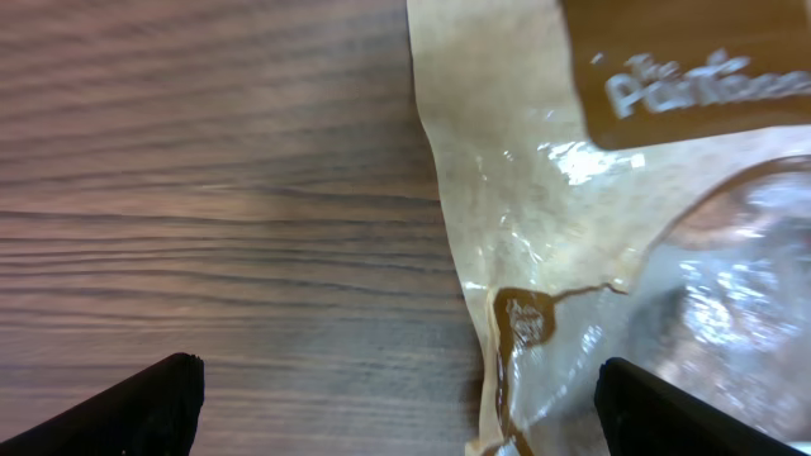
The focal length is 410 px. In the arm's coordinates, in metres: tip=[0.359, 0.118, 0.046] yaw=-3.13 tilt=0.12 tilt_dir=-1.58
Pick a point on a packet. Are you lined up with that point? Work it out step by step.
Packet: at (615, 109)
Where the gripper would land: (401, 271)
Gap right in the image ≈ 0.057 m
Gap up in the image ≈ 0.059 m
Image right, in the arm's axes = (cos(yaw), sin(yaw)) = (cos(-3.13), sin(-3.13)) = (-1.000, -0.012)
Image up, in the arm's axes = (-sin(yaw), cos(yaw)) = (0.012, -1.000)
Move = gap right × image right + gap up × image up = 0.057 × (-1.000, -0.012) + 0.059 × (0.012, -1.000) = (-0.056, -0.060) m
Goal = tip + move = (0.359, 0.118) + (-0.056, -0.060) = (0.303, 0.058) m
Distance to move = √((-0.056)² + (-0.060)²) = 0.082 m
Lined up (within 0.02 m)? 0.082 ≥ 0.02, so no
